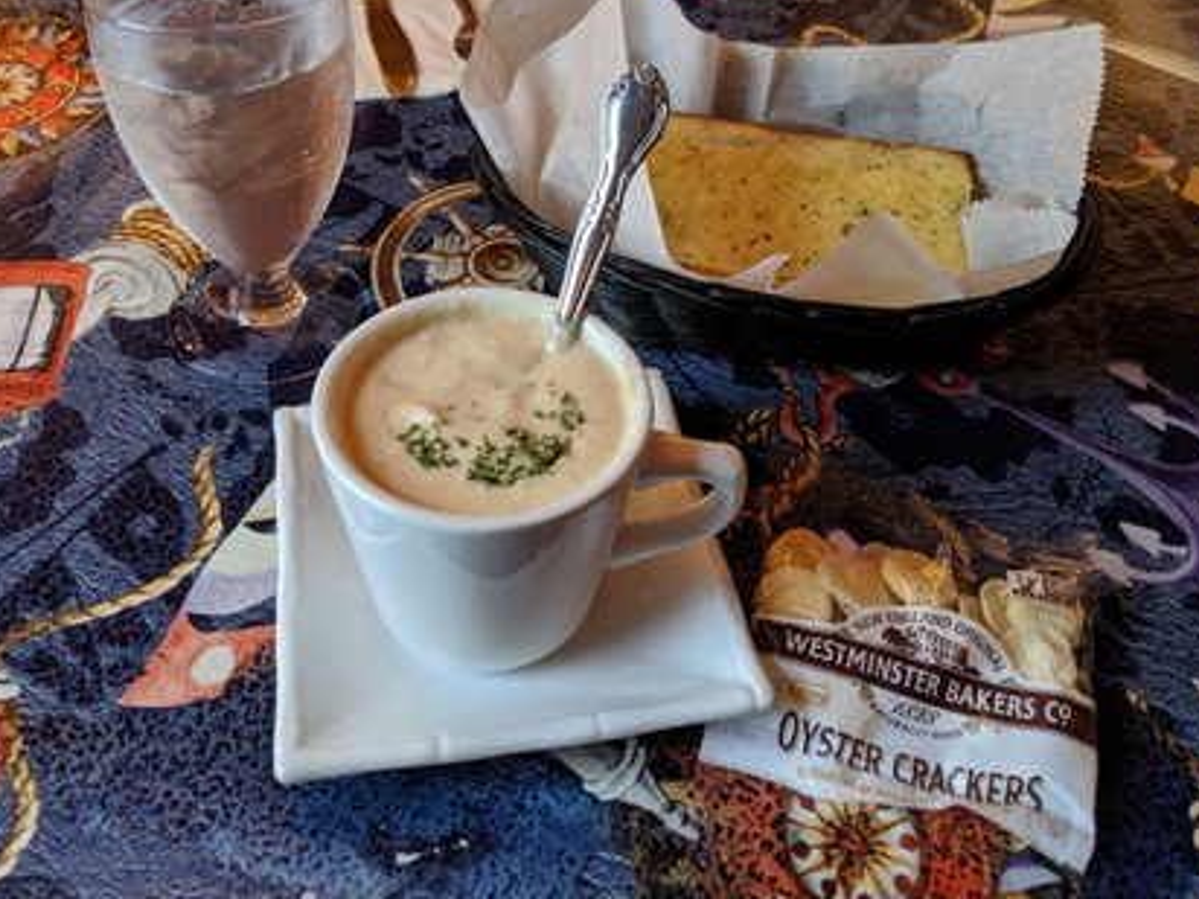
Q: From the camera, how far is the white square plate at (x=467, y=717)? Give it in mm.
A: Close to 591 millimetres.
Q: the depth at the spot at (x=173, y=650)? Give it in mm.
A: 623 millimetres or so.
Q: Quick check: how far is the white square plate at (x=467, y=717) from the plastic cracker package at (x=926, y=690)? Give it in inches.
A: ~5.3 inches
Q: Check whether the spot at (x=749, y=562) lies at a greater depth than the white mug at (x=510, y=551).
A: yes
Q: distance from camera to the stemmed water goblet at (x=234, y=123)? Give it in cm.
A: About 68.9 centimetres.
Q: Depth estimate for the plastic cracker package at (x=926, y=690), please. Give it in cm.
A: About 61.4 centimetres from the camera.
